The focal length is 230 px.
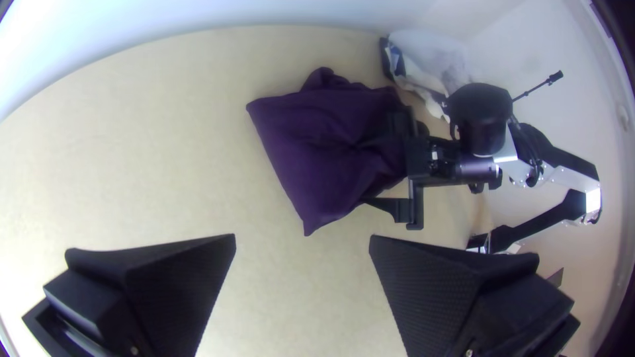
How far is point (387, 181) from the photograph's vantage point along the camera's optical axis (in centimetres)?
33.2

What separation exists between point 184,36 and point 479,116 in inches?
17.14

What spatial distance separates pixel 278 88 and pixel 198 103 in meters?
0.128

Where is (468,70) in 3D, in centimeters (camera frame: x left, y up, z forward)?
(-40.4, 27.3, 39.1)

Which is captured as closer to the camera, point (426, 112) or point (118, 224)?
point (118, 224)

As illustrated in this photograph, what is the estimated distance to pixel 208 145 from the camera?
0.264 meters

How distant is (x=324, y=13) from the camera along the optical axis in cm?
51.1

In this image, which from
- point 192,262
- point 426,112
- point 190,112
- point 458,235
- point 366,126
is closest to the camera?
point 192,262

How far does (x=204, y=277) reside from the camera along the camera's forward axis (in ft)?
0.248

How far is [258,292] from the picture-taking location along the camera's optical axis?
0.239m

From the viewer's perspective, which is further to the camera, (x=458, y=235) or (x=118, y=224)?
(x=458, y=235)

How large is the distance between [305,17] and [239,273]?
604mm

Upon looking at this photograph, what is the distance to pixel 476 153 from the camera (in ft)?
0.675

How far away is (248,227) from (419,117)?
1.611ft

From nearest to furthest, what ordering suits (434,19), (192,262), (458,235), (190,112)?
1. (192,262)
2. (190,112)
3. (458,235)
4. (434,19)

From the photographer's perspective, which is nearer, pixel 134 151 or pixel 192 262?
pixel 192 262

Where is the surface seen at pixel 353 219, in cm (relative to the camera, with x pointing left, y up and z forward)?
(-7.6, -5.3, 32.5)

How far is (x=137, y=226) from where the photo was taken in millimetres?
200

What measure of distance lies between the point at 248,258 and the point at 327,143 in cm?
17.2

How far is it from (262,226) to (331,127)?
156 mm

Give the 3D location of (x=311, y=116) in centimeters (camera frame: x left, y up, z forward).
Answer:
(-1.4, 8.8, 29.1)

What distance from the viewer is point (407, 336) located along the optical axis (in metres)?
0.068

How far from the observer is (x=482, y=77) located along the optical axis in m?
0.406
